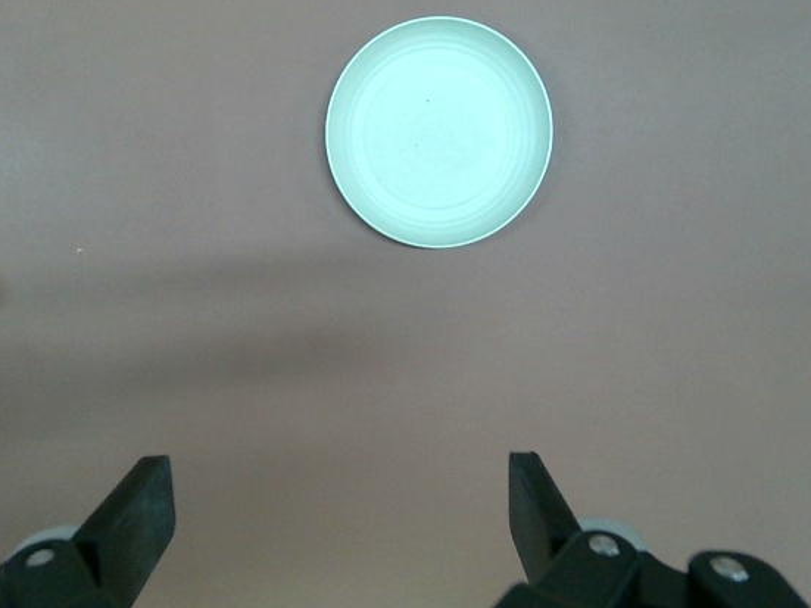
Let's figure out how wide the green plate near (437, 131) is.
228 mm
How far is the green plate near (437, 131) from me, looking through this camera?
580 mm
